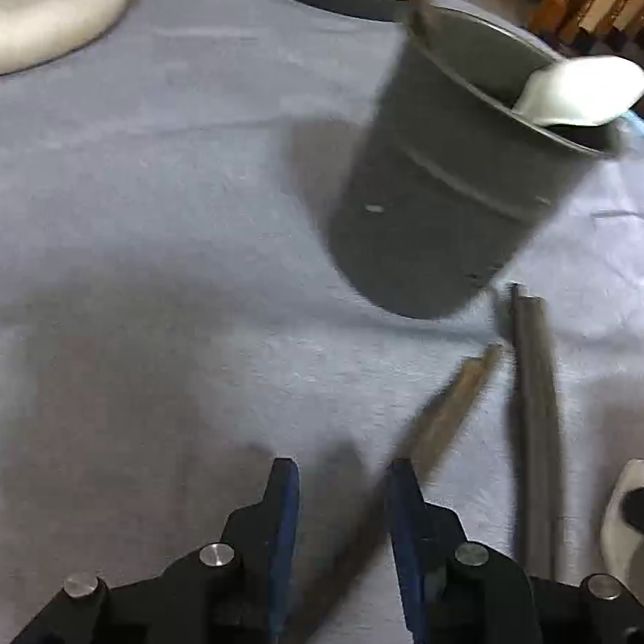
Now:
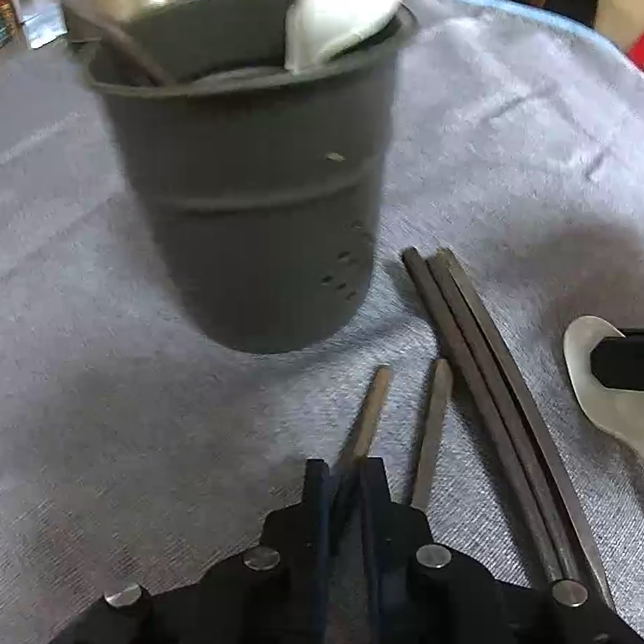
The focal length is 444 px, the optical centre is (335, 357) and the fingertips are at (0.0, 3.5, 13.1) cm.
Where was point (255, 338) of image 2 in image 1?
[382, 290]
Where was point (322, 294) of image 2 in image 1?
[454, 285]
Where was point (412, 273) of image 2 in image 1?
[513, 304]
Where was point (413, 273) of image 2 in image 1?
[514, 305]
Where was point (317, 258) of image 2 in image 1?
[475, 257]
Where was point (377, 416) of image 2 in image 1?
[466, 401]
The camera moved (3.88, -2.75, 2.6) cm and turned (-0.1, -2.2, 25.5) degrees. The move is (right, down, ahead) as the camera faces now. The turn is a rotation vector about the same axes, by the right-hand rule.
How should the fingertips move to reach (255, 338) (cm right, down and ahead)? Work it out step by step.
Same point in image 1: (382, 290)
Lens distortion: small
With the camera's turn undone = (382, 290) rotated by (0.1, 2.2, -25.5) degrees = (365, 272)
Parallax in x = 365 - 255 = 110 px
Pixels from centre = 365 - 335 = 30 px
Depth = (focal length · move right - pixels from centre · move ahead) / parallax = (444 · 3.88 - 30 · 2.6) / 110 = (1722.72 - 78) / 110 = 1644.72 / 110 = 15.0 cm
Right of the camera = (x - centre x) · depth / focal length = (255 - 335) · 15.0 / 444 = -2.7 cm
Down from the camera = (y - centre y) · depth / focal length = (338 - 357) · 15.0 / 444 = -0.6 cm
Offset = (right, down, depth) - fingertips = (-2.7, -0.6, 15.0) - (0.0, 3.5, 13.1) = (-2.7, -4.1, 1.9) cm
Would the fingertips close on that exact spot? no
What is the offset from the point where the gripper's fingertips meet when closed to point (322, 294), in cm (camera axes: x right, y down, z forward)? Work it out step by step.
Same point in image 1: (454, 285)
Lens distortion: small
With the camera's turn undone = (454, 285) rotated by (0.1, 2.2, -25.5) degrees = (429, 235)
Parallax in x = 429 - 322 = 107 px
Pixels from centre = 429 - 335 = 94 px
Depth = (focal length · move right - pixels from centre · move ahead) / parallax = (444 · 3.88 - 94 · 2.6) / 107 = (1722.72 - 244.4) / 107 = 1478.32 / 107 = 13.8 cm
Right of the camera = (x - centre x) · depth / focal length = (322 - 335) · 13.8 / 444 = -0.4 cm
Down from the camera = (y - centre y) · depth / focal length = (294 - 357) · 13.8 / 444 = -2.0 cm
Offset = (right, down, depth) - fingertips = (-0.4, -2.0, 13.8) - (0.0, 3.5, 13.1) = (-0.4, -5.5, 0.7) cm
Would the fingertips close on that exact spot? no
